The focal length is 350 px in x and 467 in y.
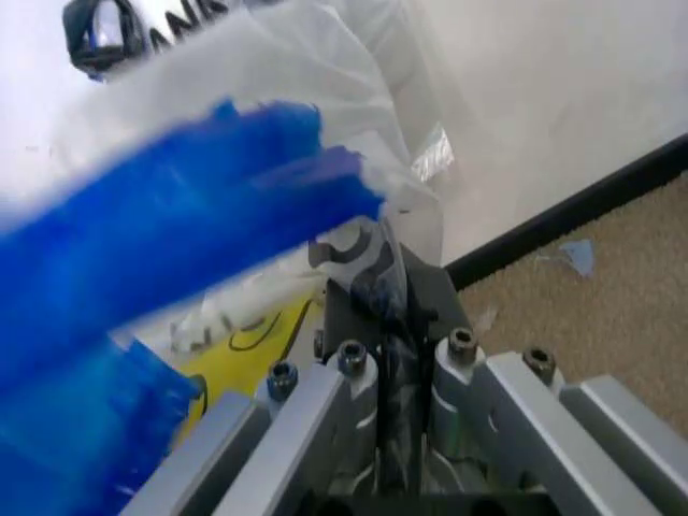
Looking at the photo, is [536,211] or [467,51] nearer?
[467,51]

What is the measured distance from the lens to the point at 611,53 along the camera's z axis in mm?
415

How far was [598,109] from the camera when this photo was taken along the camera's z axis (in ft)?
1.48

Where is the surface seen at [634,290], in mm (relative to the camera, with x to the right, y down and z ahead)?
(394, 29, 461)

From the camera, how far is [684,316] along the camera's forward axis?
1.383 ft

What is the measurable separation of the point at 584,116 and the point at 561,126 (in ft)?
0.10

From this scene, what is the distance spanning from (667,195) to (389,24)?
46.1 centimetres

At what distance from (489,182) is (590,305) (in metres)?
0.19

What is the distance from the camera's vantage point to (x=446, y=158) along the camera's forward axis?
41.3cm

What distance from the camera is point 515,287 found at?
543 millimetres

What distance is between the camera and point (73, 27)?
1.004 feet

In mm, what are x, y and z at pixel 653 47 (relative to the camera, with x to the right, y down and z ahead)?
(379, -195, 418)

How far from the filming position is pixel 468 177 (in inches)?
18.99

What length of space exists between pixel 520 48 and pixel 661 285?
300 mm

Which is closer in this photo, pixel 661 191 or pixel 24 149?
pixel 24 149

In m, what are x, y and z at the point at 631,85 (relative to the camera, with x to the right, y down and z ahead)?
(0.371, -0.169, 0.439)

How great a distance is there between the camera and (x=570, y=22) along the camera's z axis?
391mm

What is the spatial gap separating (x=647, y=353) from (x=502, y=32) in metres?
0.34

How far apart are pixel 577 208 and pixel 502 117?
0.19 meters

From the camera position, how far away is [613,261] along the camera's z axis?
0.49 meters
